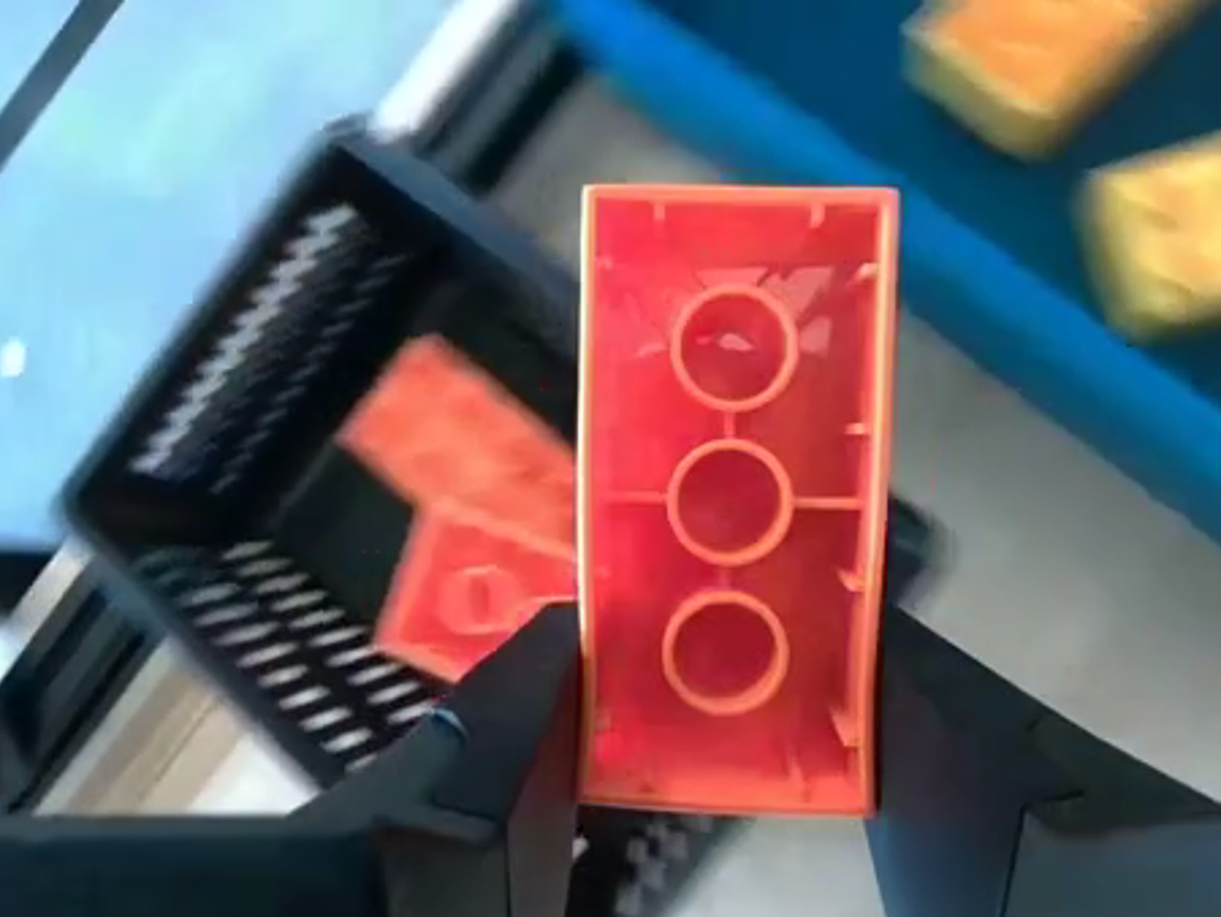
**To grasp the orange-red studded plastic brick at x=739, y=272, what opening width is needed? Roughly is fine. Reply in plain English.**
Approximately 31 mm.

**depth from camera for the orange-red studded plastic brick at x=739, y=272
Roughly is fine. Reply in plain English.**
91 mm, roughly.

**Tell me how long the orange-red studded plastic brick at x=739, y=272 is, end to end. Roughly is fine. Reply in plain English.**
That's around 63 mm.

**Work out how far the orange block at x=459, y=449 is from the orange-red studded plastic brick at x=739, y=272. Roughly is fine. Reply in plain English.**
They're about 128 mm apart.

